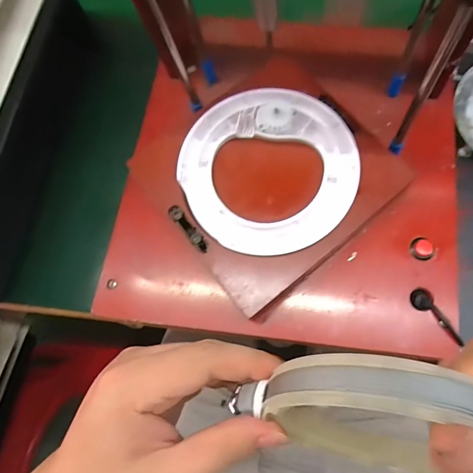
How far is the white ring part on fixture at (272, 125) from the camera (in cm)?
26.4
